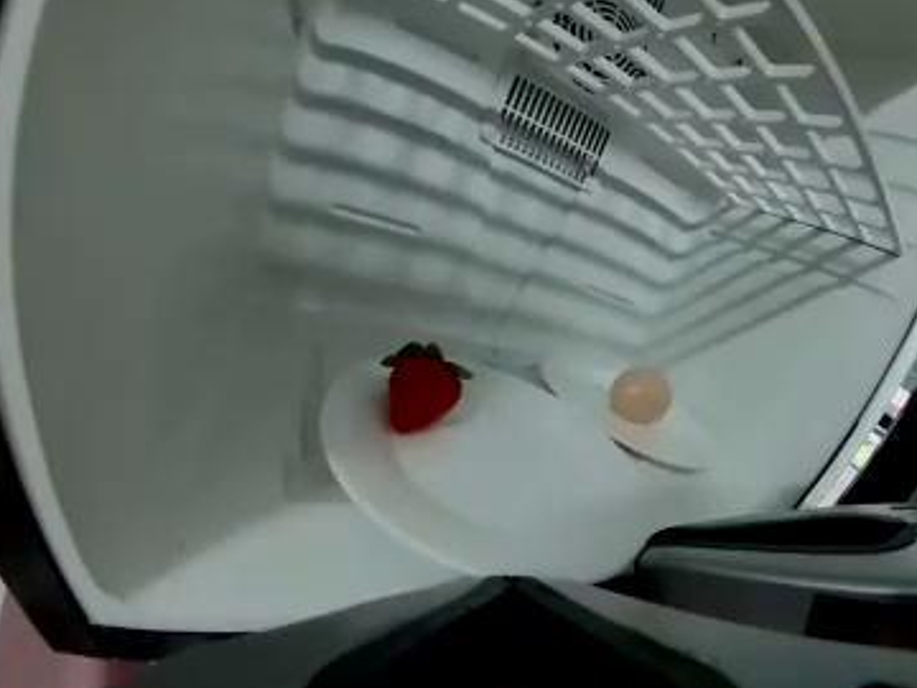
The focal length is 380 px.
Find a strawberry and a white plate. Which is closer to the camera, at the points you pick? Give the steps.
Strawberry: at (424, 383), depth ≈ 15.8 cm
White plate: at (673, 442), depth ≈ 26.6 cm
Compare the depths: 15.8 < 26.6
Closer: strawberry
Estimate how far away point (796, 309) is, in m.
0.251
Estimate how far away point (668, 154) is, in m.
0.271
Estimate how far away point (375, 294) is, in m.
0.253
